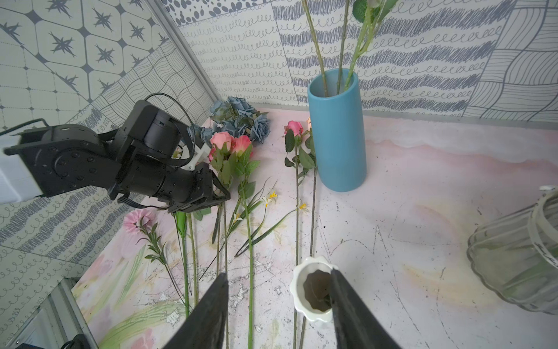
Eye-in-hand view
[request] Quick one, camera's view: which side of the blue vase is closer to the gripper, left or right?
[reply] Left.
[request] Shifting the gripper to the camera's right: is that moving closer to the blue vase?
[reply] Yes.
